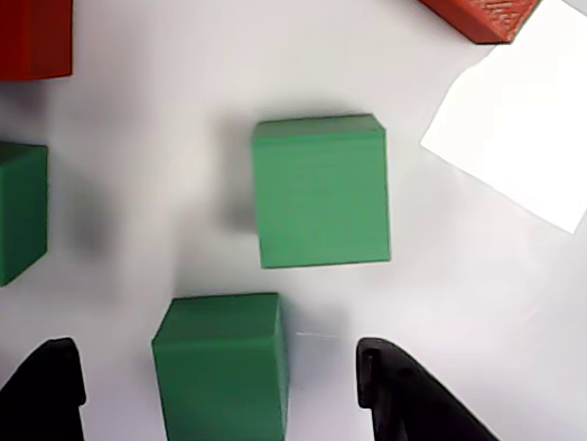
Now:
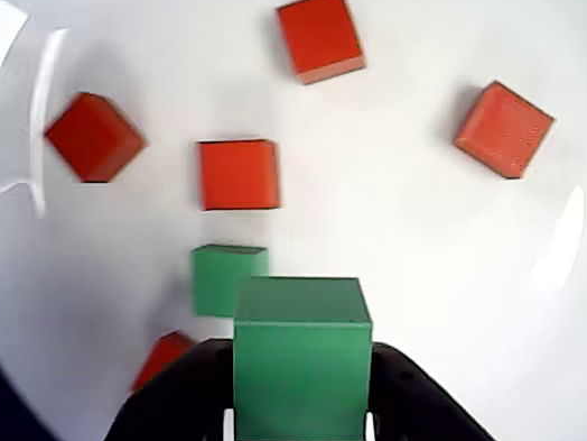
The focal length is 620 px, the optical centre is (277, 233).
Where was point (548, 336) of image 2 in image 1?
[560, 310]
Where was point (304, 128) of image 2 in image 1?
out of view
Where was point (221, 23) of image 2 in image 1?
out of view
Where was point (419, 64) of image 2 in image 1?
out of view
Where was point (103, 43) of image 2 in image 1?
out of view
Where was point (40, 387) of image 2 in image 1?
out of view
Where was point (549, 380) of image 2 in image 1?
[553, 381]
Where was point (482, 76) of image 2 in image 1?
out of view
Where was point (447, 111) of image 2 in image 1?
out of view
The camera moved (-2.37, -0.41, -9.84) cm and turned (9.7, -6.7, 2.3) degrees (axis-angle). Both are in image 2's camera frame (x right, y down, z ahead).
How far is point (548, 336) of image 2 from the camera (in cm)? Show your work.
Match in image 1: (560, 310)
Lens distortion: too large to triangulate
Depth: about 21.2 cm
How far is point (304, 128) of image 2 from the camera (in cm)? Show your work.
Match in image 1: out of view, so can't triangulate
Depth: about 21.9 cm
